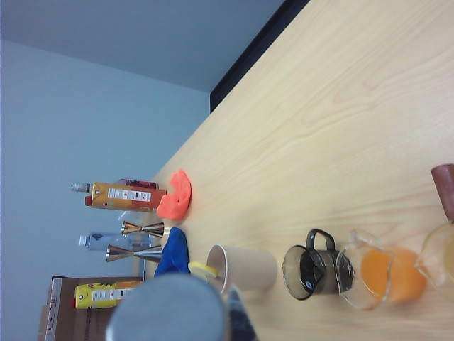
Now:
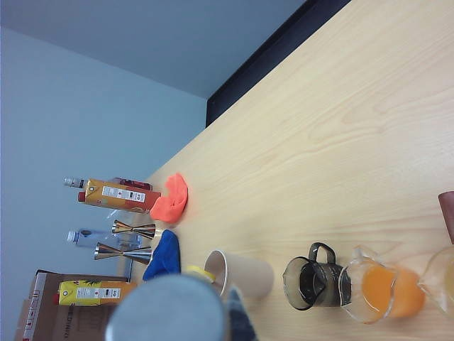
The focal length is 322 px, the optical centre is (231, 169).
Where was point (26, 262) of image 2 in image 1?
[46, 269]
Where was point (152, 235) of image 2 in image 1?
[161, 233]
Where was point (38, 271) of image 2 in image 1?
[54, 277]
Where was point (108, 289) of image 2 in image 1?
[123, 290]
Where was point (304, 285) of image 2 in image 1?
[305, 273]
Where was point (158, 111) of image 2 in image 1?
[162, 110]
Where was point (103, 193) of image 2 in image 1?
[109, 195]
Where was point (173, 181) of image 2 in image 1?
[176, 178]
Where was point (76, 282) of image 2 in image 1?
[91, 285]
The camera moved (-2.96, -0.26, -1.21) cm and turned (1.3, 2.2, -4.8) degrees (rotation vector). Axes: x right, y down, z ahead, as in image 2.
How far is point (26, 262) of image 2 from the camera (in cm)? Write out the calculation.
Match in image 1: (46, 269)
Lens distortion: small
Without the rotation = (46, 269) rotated by (-1.3, -2.2, 4.8) degrees = (19, 263)
Shift in x = 19 - 26 = -7 px, too small to triangulate
Estimated depth ≈ 170.8 cm
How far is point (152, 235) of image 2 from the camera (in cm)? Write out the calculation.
Match in image 1: (161, 233)
Lens distortion: small
Without the rotation = (161, 233) rotated by (-1.3, -2.2, 4.8) degrees = (142, 235)
Shift in x = 142 - 152 = -10 px
Pixels from centre = 142 - 231 = -89 px
Depth = (focal length × move right - pixels from centre × move ahead) / shift = (322 × (-2.96) - (-89) × (-1.21)) / (-10) = (-953.12 - 107.69) / (-10) = -1060.81 / (-10) = 106.1 cm
